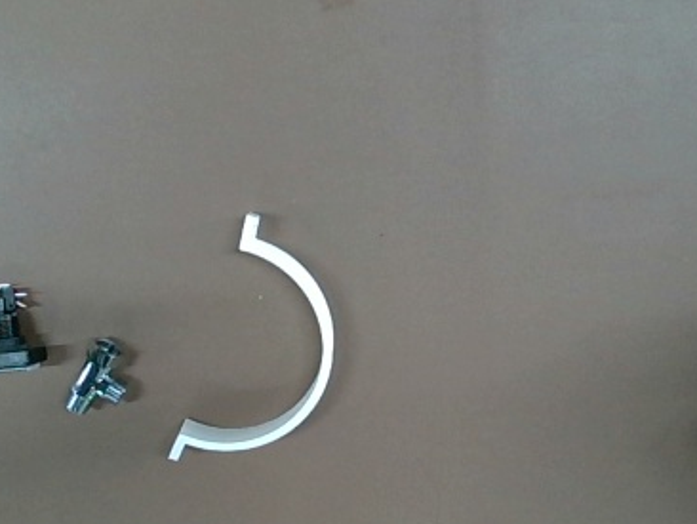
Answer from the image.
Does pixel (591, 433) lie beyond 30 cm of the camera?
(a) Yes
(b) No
a
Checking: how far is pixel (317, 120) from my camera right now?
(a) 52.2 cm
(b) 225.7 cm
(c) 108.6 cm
a
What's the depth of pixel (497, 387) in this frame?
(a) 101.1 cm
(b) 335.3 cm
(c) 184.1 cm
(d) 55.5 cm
d
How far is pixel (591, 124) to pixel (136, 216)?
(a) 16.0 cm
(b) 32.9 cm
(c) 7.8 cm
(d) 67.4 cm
b
